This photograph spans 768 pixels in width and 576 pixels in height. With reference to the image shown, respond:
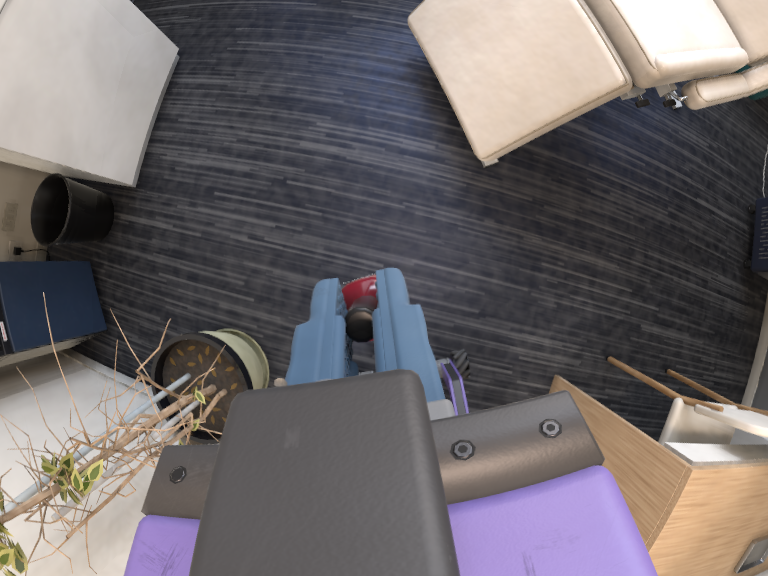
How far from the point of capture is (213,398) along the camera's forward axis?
3.326 feet

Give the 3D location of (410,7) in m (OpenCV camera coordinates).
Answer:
(0.104, -1.101, 1.168)

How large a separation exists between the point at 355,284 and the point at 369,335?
0.04 metres

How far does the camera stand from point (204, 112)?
1208mm

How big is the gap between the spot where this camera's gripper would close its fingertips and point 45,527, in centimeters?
92.7

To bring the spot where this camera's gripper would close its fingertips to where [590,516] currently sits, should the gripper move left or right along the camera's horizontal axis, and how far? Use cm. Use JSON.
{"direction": "right", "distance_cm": 4.2}

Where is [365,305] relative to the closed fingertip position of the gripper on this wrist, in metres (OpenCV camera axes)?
(0.002, 0.001, -0.022)

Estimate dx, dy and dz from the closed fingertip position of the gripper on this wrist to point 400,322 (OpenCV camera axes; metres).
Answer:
(0.014, 0.005, -0.042)

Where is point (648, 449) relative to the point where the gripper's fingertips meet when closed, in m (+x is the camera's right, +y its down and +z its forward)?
(0.616, 0.365, 0.488)

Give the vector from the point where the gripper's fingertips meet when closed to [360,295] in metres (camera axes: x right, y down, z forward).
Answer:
(-0.002, -0.002, 0.010)

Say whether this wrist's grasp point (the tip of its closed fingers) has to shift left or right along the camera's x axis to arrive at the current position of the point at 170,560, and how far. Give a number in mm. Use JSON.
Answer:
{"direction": "left", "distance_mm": 31}

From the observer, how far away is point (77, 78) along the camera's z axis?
27.86 inches

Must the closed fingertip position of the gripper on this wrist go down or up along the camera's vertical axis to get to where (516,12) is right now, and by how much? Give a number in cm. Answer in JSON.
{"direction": "up", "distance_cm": 73.3}

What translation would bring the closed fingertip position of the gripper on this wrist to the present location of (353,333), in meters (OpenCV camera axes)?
(-0.002, 0.011, -0.025)

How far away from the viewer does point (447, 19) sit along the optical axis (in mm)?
905

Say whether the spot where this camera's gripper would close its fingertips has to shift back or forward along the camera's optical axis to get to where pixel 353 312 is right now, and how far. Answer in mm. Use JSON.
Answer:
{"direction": "back", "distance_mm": 25}

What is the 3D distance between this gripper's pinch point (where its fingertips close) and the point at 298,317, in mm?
1126

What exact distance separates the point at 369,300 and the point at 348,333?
0.073 ft

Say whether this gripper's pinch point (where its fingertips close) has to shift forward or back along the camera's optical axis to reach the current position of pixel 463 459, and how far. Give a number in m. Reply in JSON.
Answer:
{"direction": "back", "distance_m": 0.096}
